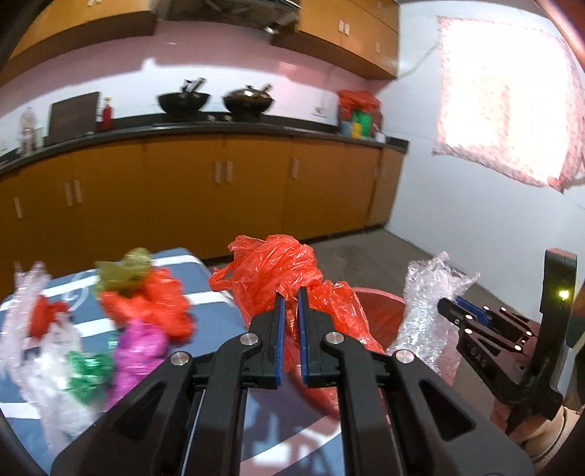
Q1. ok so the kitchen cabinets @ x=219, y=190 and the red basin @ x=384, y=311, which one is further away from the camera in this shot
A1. The kitchen cabinets.

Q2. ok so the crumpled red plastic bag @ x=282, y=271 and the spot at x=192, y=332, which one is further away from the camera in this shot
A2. The spot at x=192, y=332.

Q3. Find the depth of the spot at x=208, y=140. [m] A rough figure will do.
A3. 0.91 meters.

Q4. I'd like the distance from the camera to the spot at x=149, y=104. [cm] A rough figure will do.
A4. 105 centimeters.

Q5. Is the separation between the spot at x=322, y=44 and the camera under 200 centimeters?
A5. Yes.

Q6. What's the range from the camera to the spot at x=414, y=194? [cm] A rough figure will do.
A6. 170 centimeters.

